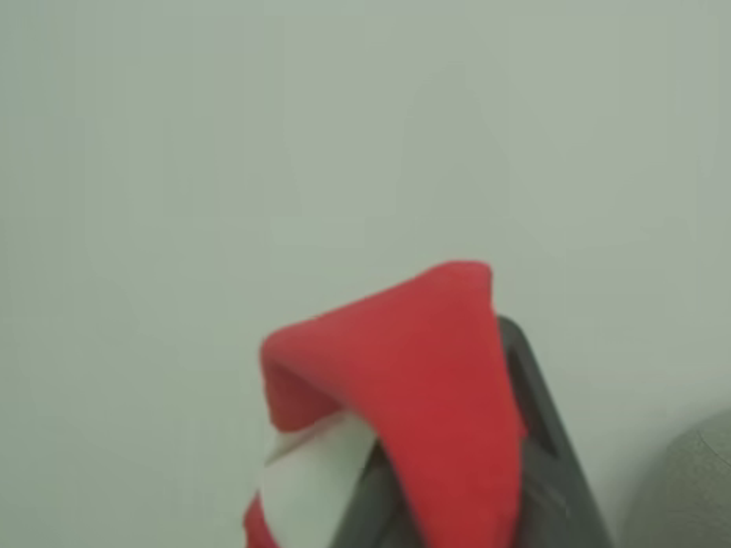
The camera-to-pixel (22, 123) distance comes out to 494mm.
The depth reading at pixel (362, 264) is 578mm.
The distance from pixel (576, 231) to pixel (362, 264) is 182mm.
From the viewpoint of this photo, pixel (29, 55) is 482mm away.
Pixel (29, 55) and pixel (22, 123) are 41mm apart.
